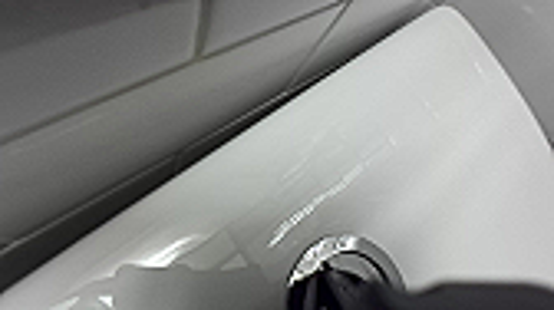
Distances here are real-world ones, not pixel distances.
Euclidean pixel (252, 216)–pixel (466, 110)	15.6 centimeters.
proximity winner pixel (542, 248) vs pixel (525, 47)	Pixel (542, 248).
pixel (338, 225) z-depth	13.9 centimeters.
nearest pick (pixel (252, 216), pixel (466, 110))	Pixel (252, 216).
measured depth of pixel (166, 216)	12.2 centimeters.
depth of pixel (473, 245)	15.7 centimeters.
